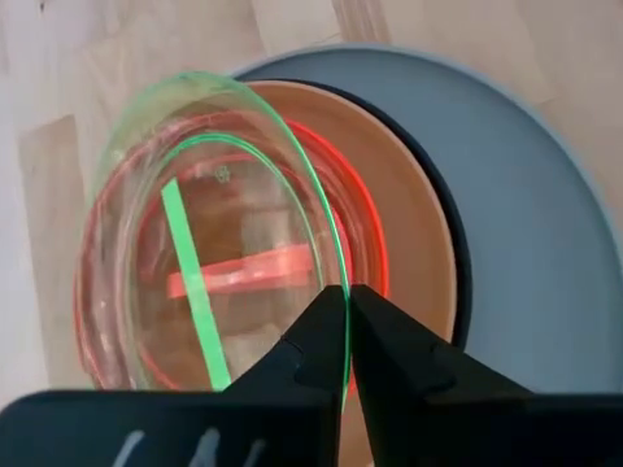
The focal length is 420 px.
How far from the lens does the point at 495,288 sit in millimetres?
194

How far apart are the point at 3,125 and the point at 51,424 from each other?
0.34 m

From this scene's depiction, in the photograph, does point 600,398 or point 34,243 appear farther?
point 34,243

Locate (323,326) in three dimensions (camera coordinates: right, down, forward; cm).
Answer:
(0.2, 1.8, 8.0)

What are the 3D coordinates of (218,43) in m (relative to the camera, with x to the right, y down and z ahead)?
(-0.058, -0.118, 0.260)

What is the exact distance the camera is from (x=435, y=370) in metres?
0.06

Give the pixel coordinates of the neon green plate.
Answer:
[213, 247]

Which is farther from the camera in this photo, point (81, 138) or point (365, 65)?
point (81, 138)

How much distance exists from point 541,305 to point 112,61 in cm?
29.3

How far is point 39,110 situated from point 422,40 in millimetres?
256

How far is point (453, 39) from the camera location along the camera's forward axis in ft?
0.73

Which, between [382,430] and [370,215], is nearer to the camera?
[382,430]

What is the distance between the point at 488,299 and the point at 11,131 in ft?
1.07

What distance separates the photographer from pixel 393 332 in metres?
0.08

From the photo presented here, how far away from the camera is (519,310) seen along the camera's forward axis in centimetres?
19.0

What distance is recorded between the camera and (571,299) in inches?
7.30

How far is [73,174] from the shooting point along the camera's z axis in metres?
0.27

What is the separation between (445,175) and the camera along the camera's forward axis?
206 mm
